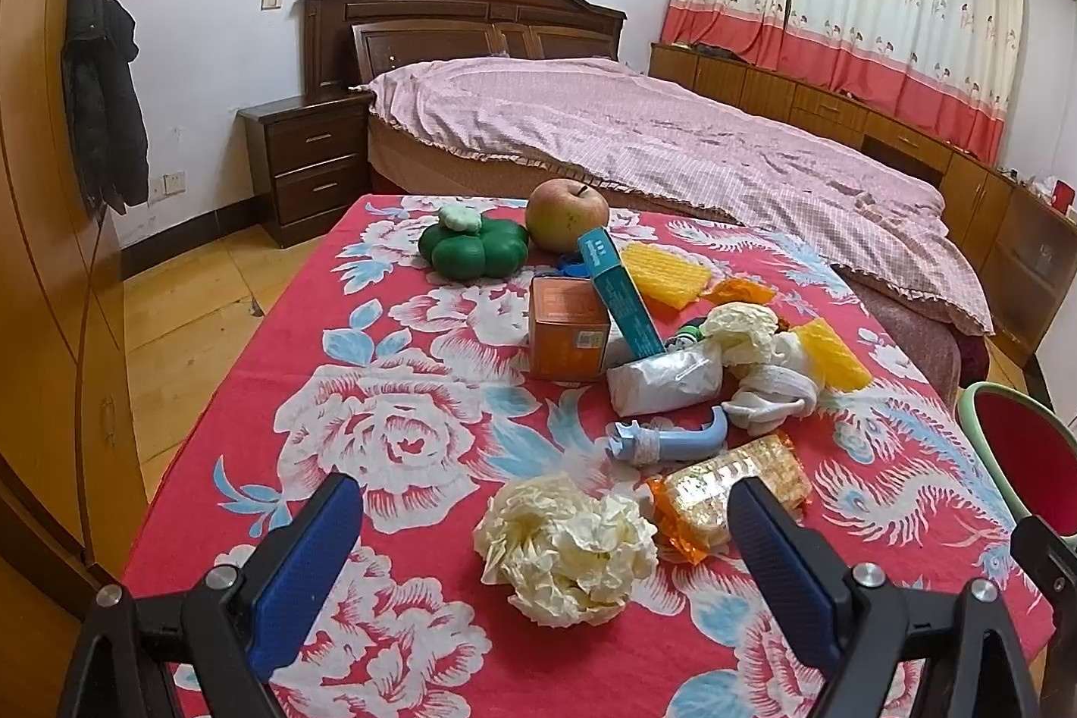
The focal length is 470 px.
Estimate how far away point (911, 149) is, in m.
2.04
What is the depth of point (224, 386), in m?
0.25
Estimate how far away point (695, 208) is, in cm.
85.8
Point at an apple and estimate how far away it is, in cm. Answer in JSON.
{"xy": [563, 207], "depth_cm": 38.0}
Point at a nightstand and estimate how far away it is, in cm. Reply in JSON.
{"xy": [307, 145], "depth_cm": 135.6}
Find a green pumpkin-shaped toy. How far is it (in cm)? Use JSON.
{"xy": [467, 244], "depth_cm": 36.1}
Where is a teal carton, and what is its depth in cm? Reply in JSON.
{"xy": [597, 248], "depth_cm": 26.2}
